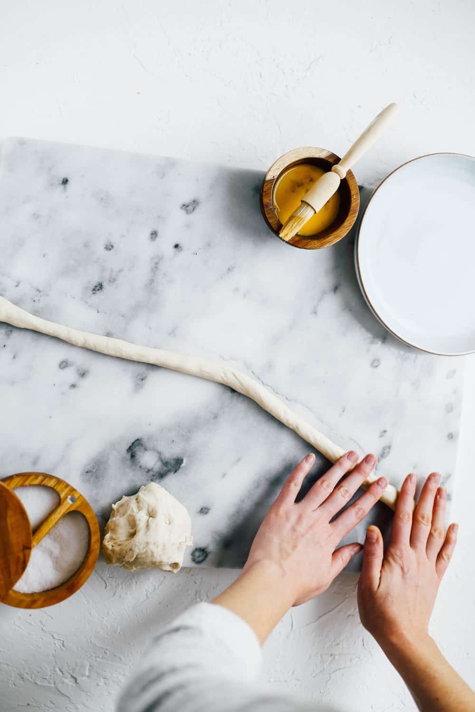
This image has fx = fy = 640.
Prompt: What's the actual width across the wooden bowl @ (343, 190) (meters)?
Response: It's about 0.100 m across.

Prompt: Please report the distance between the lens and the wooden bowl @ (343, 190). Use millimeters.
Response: Close to 652 mm.

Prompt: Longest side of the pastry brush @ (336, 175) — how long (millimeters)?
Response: Around 170 mm long.

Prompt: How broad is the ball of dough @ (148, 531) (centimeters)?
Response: I'd say 9.0 cm.

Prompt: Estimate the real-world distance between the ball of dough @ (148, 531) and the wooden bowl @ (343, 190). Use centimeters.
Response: Somewhere around 39.1 cm.

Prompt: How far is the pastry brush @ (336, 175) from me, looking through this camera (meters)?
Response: 0.625 m.

